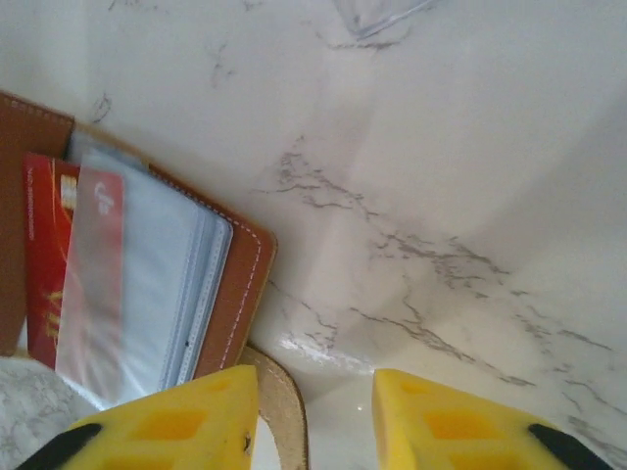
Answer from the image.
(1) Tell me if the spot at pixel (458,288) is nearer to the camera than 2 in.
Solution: No.
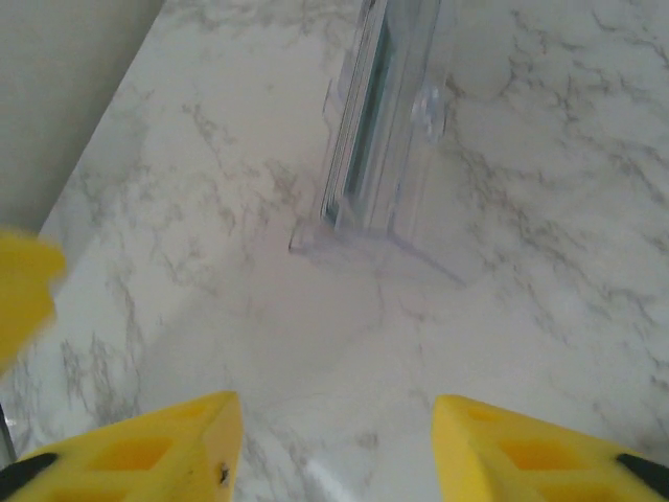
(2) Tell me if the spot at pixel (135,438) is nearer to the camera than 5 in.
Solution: Yes.
